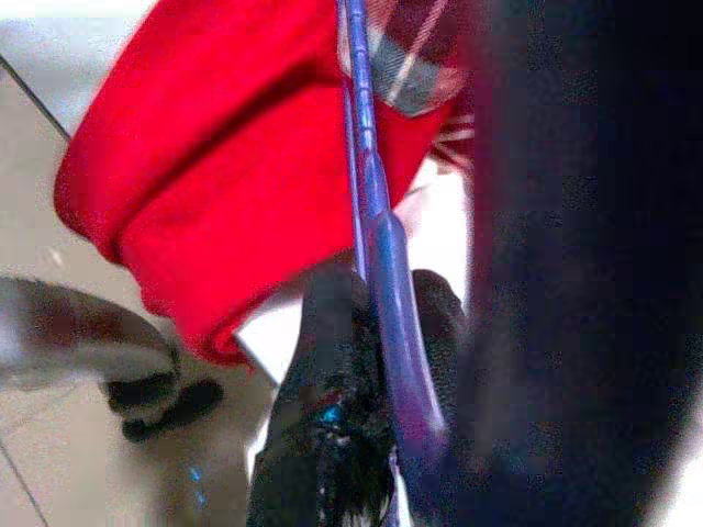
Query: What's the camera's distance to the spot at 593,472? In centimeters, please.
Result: The depth is 6.2 cm.
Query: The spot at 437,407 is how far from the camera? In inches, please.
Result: 2.7 in or so.
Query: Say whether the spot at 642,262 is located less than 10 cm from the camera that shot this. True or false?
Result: true
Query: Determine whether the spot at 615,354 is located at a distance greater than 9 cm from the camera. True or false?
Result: false
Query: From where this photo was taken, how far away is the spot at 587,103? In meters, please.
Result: Looks like 0.065 m.
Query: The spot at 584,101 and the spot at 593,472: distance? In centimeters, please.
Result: Looks like 5.4 cm.
